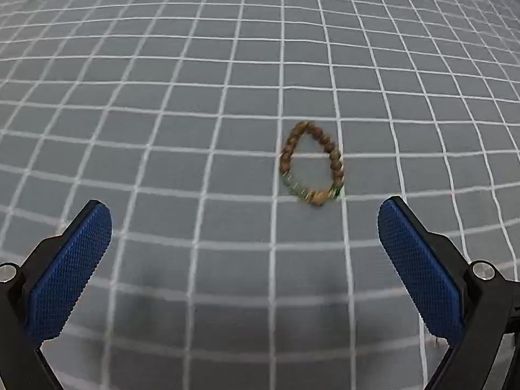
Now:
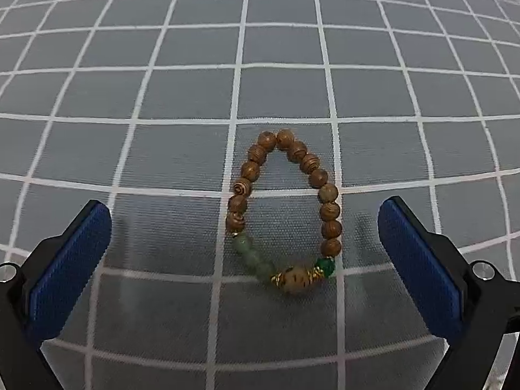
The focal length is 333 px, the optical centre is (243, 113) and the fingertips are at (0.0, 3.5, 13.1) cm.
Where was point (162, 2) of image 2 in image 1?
[227, 45]
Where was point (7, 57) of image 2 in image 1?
[112, 71]
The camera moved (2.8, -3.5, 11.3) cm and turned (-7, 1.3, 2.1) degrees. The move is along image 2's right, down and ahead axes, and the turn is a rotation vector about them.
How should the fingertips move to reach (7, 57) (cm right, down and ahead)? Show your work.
In image 1: (112, 71)
Lens distortion: too large to triangulate
Depth ≈ 19.0 cm
Right of the camera ≈ -16.7 cm
Down from the camera ≈ -4.0 cm
From the fingertips = (right, down, depth) − fingertips = (-16.7, -4.0, 19.0) − (0.0, 3.5, 13.1) = (-16.7, -7.5, 5.9) cm
If I closed now, would that point be between the fingertips? no
